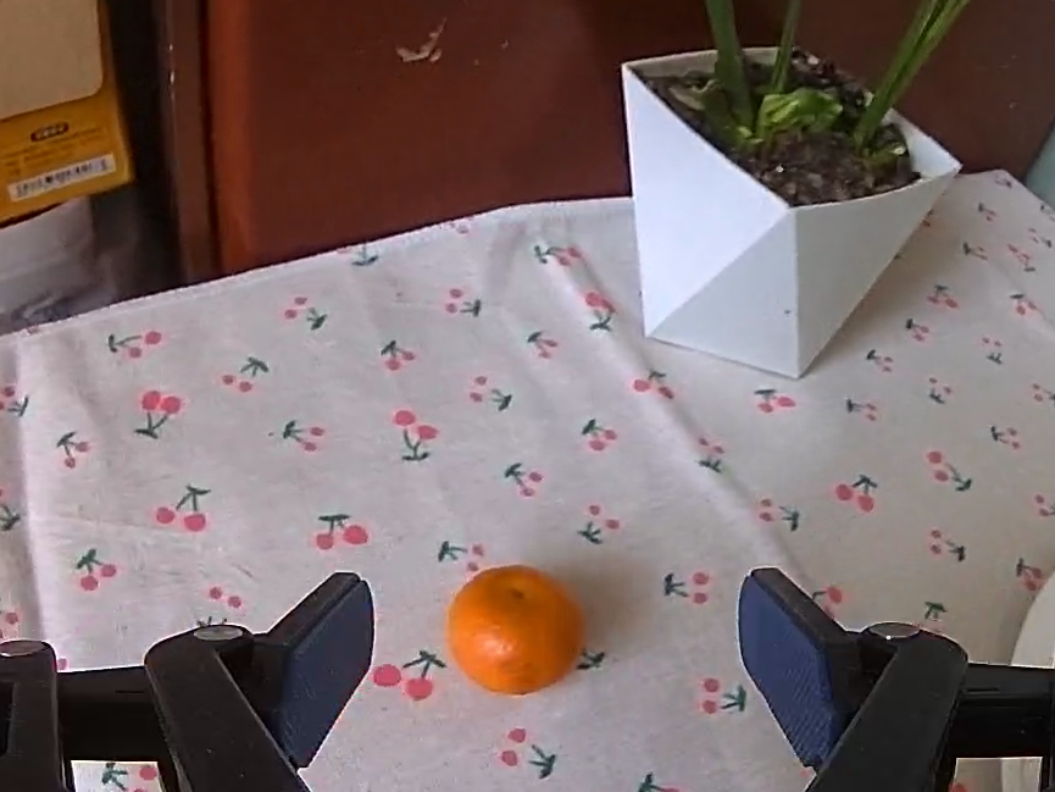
Operator: I'm about to grab the small round orange mandarin near (514, 627). How wide is it, in cm?
Robot: My estimate is 3.3 cm.
Operator: So how far away from us is the small round orange mandarin near (514, 627) in this picture, in cm?
Robot: The small round orange mandarin near (514, 627) sits about 20.4 cm away.
